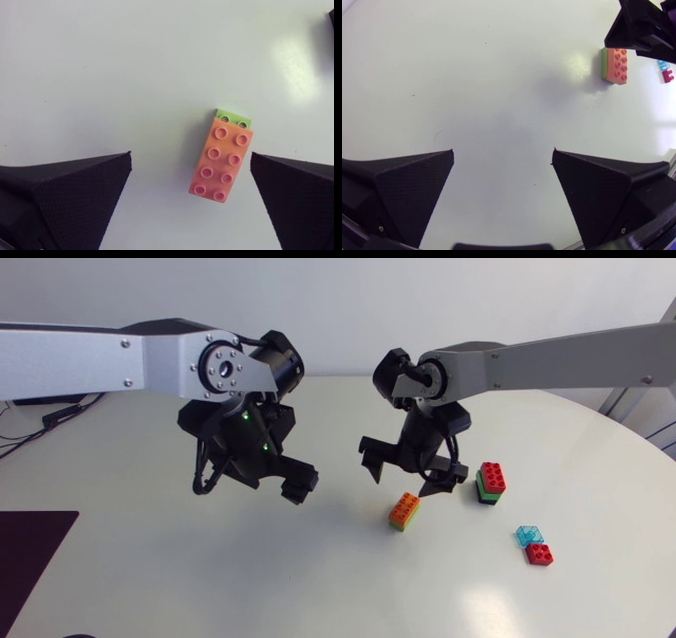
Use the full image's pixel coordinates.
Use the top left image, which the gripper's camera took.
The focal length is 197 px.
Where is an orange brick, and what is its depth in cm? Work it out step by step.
Pixel: (221, 158)
Edges: (202, 150), (240, 163)
Span in the image = sqrt((240 - 202)^2 + (163 - 150)^2) = 40 px
Actual span: about 3.0 cm
Depth = focal length * actual span / span in the image = 197 * 3.0 / 40 = 14.8 cm
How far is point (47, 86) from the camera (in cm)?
19.8
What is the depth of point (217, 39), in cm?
18.2
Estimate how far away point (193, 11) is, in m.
0.183
